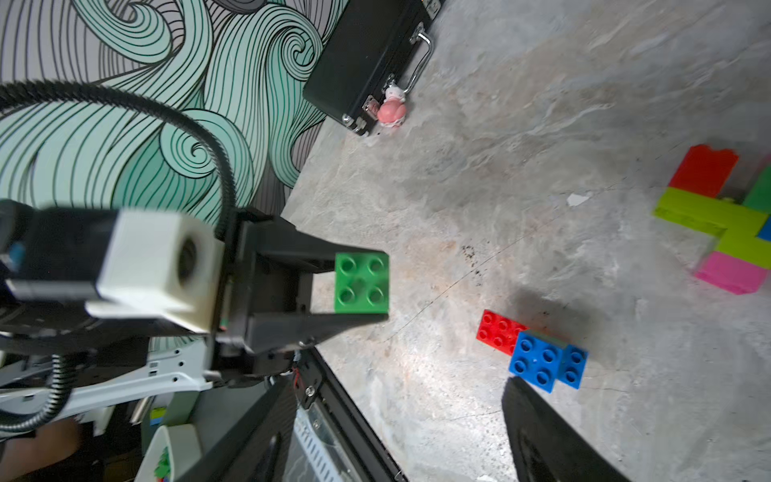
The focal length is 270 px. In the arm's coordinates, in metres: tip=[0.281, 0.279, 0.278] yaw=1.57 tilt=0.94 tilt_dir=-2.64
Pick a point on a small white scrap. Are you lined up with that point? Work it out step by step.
Small white scrap: pixel (574, 199)
Where the gripper would land if it went straight down: (515, 356)
Offset right in the image ≈ 0.075 m
Offset up in the image ≈ 0.162 m
Image right, in the arm's axes = (cos(yaw), sin(yaw)) = (cos(1.57), sin(1.57)) = (0.001, 1.000)
Image up, in the arm's axes = (-sin(yaw), cos(yaw)) = (-1.000, 0.001)
Move = offset right * image right + offset up * image up = 0.075 * (0.001, 1.000) + 0.162 * (-1.000, 0.001) = (-0.162, 0.075) m
Target = tip + move = (0.281, 0.279) + (-0.162, 0.075) = (0.119, 0.354) m
Length of the move = sqrt((-0.162)^2 + 0.075^2) = 0.179 m
Lined up (within 0.02 m)? 0.179 >= 0.02, so no
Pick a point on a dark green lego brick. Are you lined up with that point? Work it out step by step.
Dark green lego brick: pixel (360, 268)
Where the gripper would land if it went straight down: (515, 356)
Offset right in the image ≈ -0.046 m
Offset up in the image ≈ 0.053 m
Image right, in the arm's axes = (cos(yaw), sin(yaw)) = (cos(1.57), sin(1.57)) = (0.001, 1.000)
Image up, in the arm's axes = (-sin(yaw), cos(yaw)) = (-1.000, 0.001)
Move = offset right * image right + offset up * image up = -0.046 * (0.001, 1.000) + 0.053 * (-1.000, 0.001) = (-0.053, -0.046) m
Target = tip + move = (0.281, 0.279) + (-0.053, -0.046) = (0.228, 0.233) m
Length of the move = sqrt((-0.053)^2 + (-0.046)^2) = 0.070 m
Lined up (within 0.02 m)? 0.070 >= 0.02, so no
